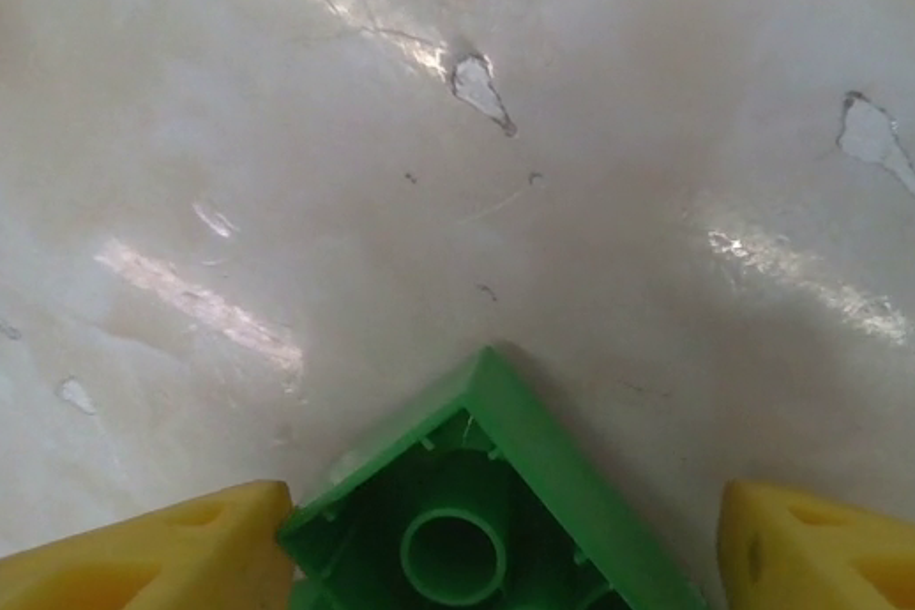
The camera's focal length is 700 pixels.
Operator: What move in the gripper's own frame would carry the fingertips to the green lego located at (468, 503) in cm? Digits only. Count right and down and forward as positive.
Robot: (-0.5, -0.8, -0.6)
